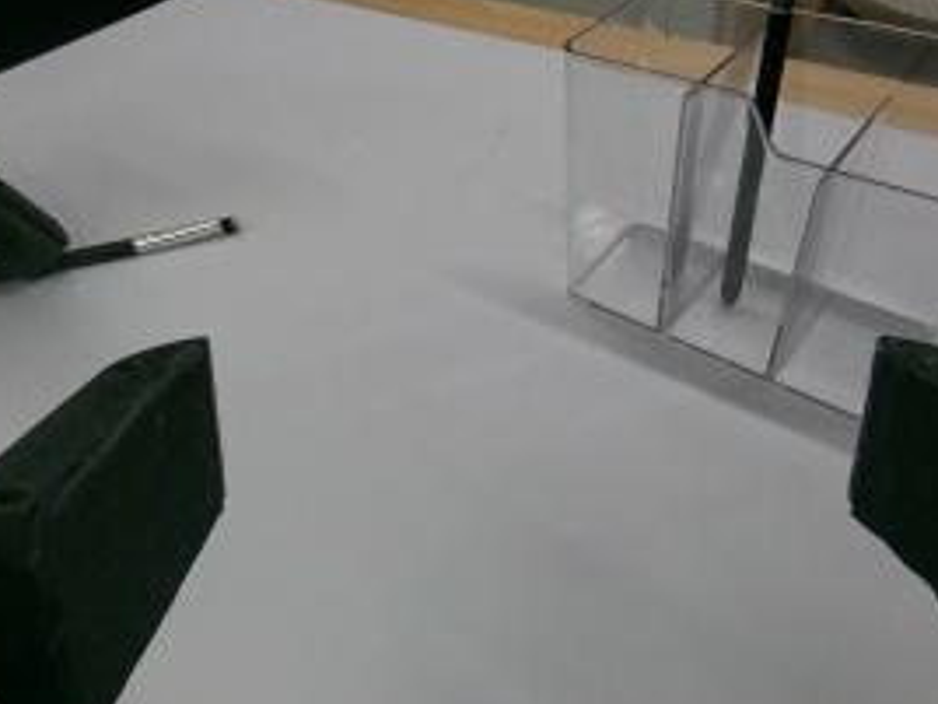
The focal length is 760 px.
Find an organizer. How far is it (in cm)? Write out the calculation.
Position in the image: (915, 113)
Edges: (766, 375), (829, 19)
Size in the image = √((829 − 766)² + (375 − 19)²) = 362 px
Physical size ≈ 11.4 cm
Depth = focal length × physical size / size in the image = 760 × 11.4 / 362 = 23.9 cm
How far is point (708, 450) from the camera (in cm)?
24.2
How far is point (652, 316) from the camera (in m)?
0.276
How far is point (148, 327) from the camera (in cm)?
31.0
